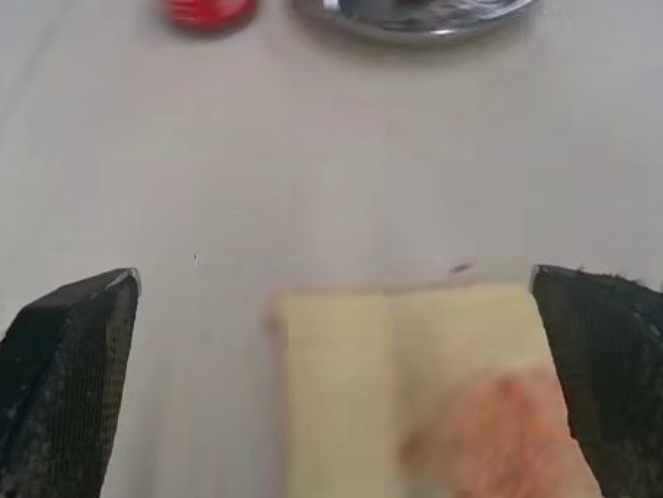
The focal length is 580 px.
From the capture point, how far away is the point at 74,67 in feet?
1.022

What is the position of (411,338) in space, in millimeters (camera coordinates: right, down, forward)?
(27, 30, 198)

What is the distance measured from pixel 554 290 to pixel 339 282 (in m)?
0.123

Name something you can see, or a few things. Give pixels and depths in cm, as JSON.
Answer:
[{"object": "bread slice", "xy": [466, 438], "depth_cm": 17.7}]

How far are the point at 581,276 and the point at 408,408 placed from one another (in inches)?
4.02

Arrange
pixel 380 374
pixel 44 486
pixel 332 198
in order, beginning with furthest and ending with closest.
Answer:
pixel 332 198
pixel 380 374
pixel 44 486

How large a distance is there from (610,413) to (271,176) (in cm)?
19.2

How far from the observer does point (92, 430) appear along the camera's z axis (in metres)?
0.075

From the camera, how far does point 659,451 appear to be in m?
0.072

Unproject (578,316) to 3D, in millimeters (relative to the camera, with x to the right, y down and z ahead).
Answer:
(37, 10, 91)

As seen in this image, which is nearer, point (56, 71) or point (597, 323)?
point (597, 323)

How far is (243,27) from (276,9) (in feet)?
0.076

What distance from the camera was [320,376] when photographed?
19.0 centimetres

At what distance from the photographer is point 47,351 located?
0.066 metres

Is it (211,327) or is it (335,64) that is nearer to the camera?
(211,327)

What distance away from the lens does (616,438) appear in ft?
0.262

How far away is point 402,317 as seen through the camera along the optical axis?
0.667 ft

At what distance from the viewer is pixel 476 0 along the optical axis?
1.016 ft
